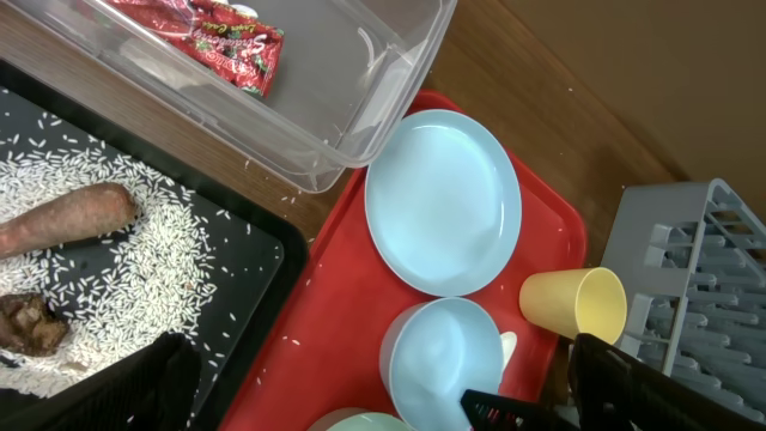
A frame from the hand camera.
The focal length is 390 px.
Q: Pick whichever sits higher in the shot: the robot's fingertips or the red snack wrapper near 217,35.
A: the red snack wrapper near 217,35
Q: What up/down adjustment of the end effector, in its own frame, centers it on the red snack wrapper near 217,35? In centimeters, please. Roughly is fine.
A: up: 7 cm
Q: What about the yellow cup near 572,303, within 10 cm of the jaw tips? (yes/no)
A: no
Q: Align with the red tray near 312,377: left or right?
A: left
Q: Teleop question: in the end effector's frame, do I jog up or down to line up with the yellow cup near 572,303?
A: down
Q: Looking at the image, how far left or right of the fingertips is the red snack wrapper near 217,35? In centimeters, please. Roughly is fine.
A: left: 13 cm
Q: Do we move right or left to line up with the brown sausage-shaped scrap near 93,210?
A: left
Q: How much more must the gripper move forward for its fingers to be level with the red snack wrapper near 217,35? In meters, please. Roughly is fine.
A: 0.25 m
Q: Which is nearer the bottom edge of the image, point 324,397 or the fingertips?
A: point 324,397
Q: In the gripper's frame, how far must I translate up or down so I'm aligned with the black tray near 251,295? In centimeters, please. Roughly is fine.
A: down: 12 cm
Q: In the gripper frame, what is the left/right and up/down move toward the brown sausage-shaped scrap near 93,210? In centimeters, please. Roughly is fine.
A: left: 19 cm and down: 3 cm
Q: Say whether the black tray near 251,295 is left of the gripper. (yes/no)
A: yes
